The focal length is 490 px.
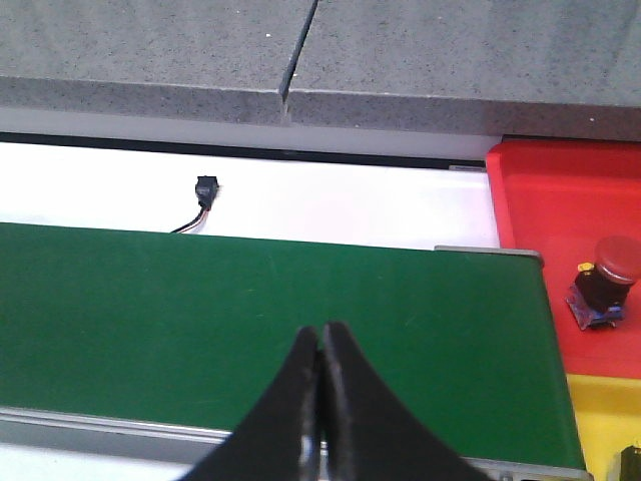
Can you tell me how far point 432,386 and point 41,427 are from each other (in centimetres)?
24.6

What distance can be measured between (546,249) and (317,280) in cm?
23.4

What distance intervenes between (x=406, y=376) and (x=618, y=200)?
32.9 centimetres

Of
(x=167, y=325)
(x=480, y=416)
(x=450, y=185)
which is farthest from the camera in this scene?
(x=450, y=185)

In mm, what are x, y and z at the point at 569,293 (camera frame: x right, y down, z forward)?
(209, 53, 413)

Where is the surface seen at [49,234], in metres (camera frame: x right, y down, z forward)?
(-0.214, 0.005, 0.399)

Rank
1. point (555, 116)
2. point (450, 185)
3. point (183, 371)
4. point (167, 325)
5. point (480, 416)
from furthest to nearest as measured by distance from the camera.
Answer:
1. point (450, 185)
2. point (555, 116)
3. point (167, 325)
4. point (183, 371)
5. point (480, 416)

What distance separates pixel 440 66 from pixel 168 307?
0.35 metres

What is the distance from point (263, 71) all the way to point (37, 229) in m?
0.26

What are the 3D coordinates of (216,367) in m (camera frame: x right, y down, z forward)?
(-0.064, 0.089, 0.318)

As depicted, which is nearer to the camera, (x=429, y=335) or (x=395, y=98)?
(x=429, y=335)

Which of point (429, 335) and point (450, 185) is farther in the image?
point (450, 185)

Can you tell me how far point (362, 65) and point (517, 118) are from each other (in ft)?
0.53

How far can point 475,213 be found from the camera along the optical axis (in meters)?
0.49

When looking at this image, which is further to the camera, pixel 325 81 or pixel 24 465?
pixel 325 81

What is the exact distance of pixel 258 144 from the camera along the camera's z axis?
1.829ft

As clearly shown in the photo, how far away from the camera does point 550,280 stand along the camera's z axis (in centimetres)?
43.5

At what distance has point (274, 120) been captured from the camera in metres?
0.51

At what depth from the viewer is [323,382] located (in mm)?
93

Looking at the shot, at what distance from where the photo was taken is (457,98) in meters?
0.46

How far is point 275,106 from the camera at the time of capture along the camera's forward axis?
0.49 meters

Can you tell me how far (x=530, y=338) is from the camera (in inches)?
12.72

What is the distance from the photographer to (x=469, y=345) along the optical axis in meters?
0.32
